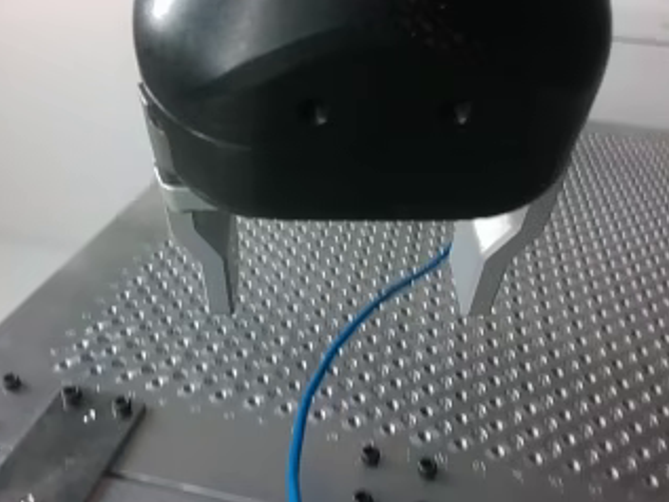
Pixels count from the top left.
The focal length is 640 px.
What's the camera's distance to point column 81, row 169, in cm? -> Around 164.0 cm.
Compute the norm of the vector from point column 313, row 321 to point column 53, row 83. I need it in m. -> Around 1.347 m.
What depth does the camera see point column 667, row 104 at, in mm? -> Around 1286 mm.
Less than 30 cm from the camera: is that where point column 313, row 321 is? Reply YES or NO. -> NO.
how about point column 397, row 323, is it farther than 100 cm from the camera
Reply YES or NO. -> NO.
